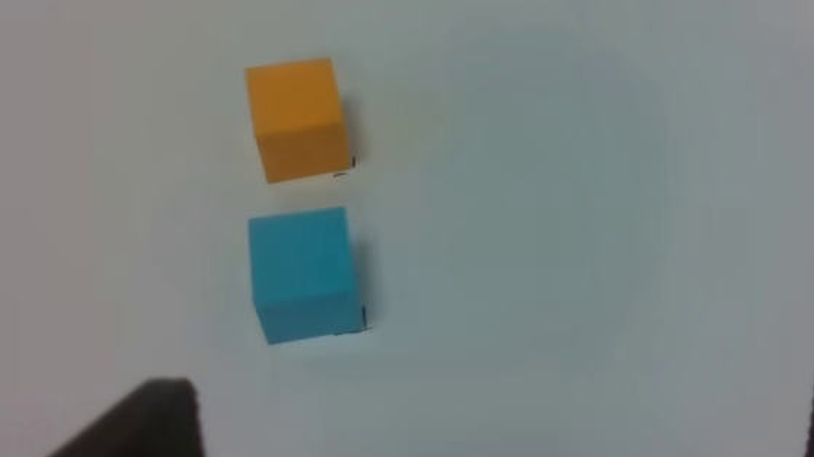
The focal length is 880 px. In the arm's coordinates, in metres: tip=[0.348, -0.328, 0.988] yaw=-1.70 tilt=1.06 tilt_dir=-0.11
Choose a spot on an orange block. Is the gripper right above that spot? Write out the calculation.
Orange block: pixel (297, 117)
Where the gripper would land: below the image
Offset right in the image ≈ -0.076 m
Offset up in the image ≈ 0.223 m
Image right, in the arm's axes = (cos(yaw), sin(yaw)) = (cos(-1.70), sin(-1.70)) = (-0.129, -0.992)
Image up, in the arm's axes = (-sin(yaw), cos(yaw)) = (0.992, -0.129)
Move = offset right · image right + offset up · image up = -0.076 · (-0.129, -0.992) + 0.223 · (0.992, -0.129) = (0.231, 0.047) m
Goal = tip + move = (0.348, -0.328) + (0.231, 0.047) = (0.579, -0.281) m
Distance to move = √(0.231² + 0.047²) = 0.236 m
Lined up (within 0.02 m)? 0.236 ≥ 0.02, so no
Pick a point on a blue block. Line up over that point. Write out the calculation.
Blue block: pixel (303, 274)
Where the gripper would land: below the image
Offset right in the image ≈ -0.066 m
Offset up in the image ≈ 0.143 m
Image right, in the arm's axes = (cos(yaw), sin(yaw)) = (cos(-1.70), sin(-1.70)) = (-0.129, -0.992)
Image up, in the arm's axes = (-sin(yaw), cos(yaw)) = (0.992, -0.129)
Move = offset right · image right + offset up · image up = -0.066 · (-0.129, -0.992) + 0.143 · (0.992, -0.129) = (0.150, 0.047) m
Goal = tip + move = (0.348, -0.328) + (0.150, 0.047) = (0.498, -0.281) m
Distance to move = √(0.150² + 0.047²) = 0.157 m
Already lined up (within 0.02 m)? 0.157 ≥ 0.02, so no
